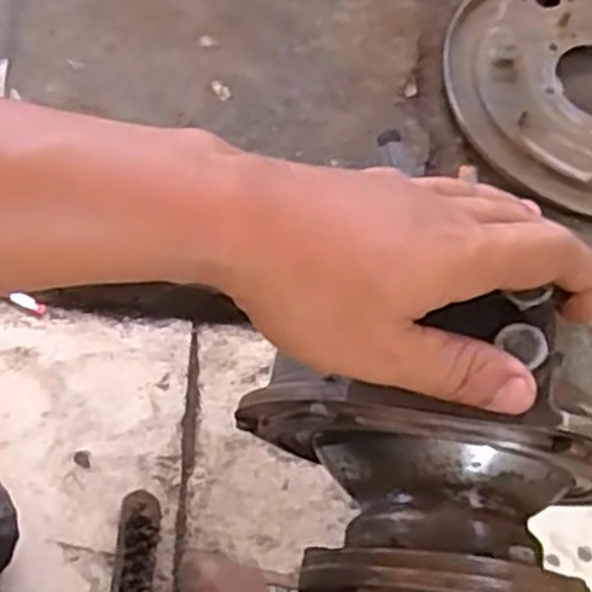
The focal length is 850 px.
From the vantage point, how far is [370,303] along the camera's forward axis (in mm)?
287

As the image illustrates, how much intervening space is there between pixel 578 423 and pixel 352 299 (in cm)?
11.4

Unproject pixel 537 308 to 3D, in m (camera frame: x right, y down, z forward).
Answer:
(0.086, 0.005, 0.328)

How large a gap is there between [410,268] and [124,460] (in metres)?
0.450

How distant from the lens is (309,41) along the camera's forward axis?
2.849 feet

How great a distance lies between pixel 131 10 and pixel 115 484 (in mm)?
458

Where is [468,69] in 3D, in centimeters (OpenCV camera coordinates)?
(16.2, -21.8, 87.7)

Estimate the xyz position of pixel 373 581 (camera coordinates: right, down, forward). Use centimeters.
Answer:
(3.1, 11.7, 35.1)

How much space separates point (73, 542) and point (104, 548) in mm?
25

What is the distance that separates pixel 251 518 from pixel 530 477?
1.123 feet

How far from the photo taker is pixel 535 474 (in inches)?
15.17

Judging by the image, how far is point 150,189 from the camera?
0.859ft

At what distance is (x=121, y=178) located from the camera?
260 millimetres

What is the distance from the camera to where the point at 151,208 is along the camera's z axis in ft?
0.862

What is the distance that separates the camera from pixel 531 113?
851mm

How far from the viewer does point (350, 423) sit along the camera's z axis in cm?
37.1

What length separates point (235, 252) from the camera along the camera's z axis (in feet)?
0.897
